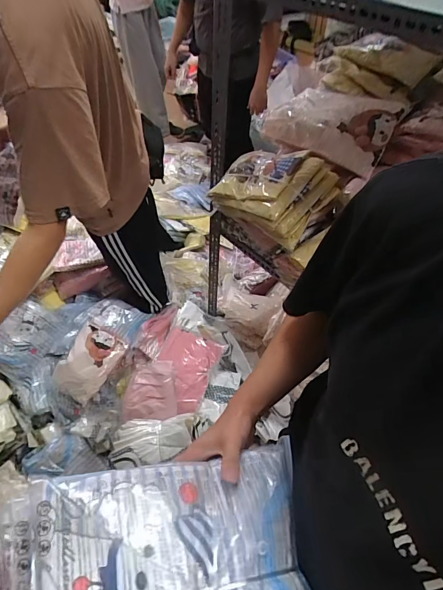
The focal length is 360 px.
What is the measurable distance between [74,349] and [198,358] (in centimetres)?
46.2

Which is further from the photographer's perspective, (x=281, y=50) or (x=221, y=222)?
(x=281, y=50)

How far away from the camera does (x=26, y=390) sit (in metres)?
1.346

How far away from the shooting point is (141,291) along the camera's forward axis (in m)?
1.244

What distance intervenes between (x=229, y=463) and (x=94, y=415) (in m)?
0.984

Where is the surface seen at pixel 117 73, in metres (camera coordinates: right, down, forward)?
(-0.223, -0.478, 0.768)

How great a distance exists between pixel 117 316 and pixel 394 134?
1.096 metres

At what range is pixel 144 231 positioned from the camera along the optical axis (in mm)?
1727

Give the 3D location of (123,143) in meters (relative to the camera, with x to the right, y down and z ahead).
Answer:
(-0.240, -0.369, 0.869)

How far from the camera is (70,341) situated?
55.47 inches

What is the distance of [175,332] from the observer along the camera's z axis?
130.4cm

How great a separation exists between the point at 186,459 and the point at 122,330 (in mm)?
964

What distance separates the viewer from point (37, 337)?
4.471 ft

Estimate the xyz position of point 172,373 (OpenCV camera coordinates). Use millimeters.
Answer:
(-166, 267, 1214)

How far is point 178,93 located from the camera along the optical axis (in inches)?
98.70

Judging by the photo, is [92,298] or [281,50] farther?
[281,50]

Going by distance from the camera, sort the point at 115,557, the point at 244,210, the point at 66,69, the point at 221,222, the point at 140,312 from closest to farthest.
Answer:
1. the point at 115,557
2. the point at 66,69
3. the point at 244,210
4. the point at 221,222
5. the point at 140,312

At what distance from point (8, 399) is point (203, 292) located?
0.833 meters

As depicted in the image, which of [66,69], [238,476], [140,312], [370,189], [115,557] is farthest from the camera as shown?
[140,312]

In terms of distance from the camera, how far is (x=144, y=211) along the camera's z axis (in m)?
1.694

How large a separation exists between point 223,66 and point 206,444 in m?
0.772

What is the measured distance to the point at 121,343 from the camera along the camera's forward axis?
1.327 metres

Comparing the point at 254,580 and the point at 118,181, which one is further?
the point at 118,181
